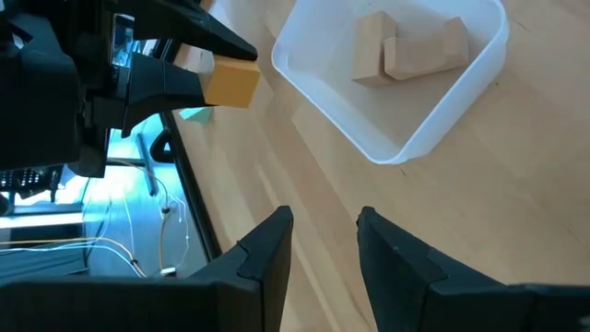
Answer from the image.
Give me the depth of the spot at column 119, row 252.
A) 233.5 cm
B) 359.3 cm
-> B
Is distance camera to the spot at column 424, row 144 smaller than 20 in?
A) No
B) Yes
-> B
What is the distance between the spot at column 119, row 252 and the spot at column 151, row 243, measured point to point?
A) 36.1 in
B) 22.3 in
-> A
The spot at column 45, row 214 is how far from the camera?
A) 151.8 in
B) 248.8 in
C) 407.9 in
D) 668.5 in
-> A
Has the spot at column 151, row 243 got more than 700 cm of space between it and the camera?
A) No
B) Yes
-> A
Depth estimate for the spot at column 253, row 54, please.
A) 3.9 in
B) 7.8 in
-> B
